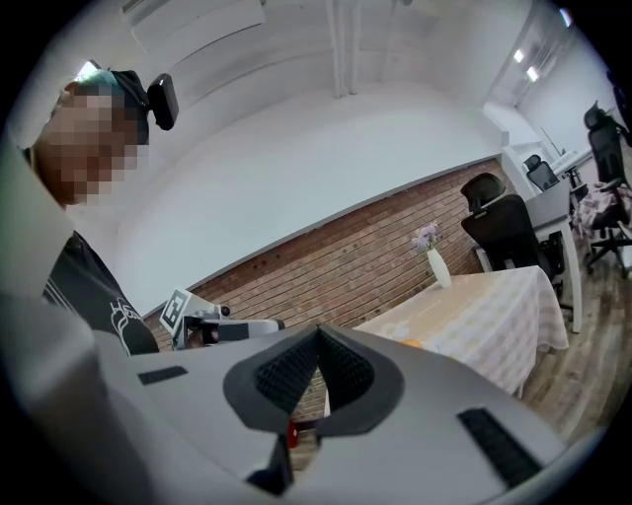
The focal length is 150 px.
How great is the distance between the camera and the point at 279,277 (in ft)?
3.461

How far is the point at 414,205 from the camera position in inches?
41.86

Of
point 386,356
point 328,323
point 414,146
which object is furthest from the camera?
point 414,146

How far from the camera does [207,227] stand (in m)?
1.050

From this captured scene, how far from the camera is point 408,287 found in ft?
3.103

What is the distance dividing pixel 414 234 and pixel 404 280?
36.5 cm

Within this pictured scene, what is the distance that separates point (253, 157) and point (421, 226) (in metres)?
1.526

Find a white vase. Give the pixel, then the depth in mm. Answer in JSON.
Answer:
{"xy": [434, 267], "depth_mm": 665}

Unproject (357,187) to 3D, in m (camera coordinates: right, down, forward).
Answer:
(0.286, -0.453, 0.990)

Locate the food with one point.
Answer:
[412, 344]

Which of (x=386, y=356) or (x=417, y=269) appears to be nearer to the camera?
(x=386, y=356)

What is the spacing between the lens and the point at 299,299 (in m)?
1.011

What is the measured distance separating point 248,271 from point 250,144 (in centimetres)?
119.2

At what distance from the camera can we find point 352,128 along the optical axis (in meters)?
1.119

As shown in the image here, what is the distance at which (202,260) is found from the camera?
1.006 m

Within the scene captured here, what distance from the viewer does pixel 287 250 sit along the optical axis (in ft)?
3.577

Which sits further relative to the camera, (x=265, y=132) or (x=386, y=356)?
(x=265, y=132)

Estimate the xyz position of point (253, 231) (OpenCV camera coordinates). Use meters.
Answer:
(-0.453, -0.144, 0.999)

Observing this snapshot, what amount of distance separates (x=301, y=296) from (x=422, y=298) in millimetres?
752
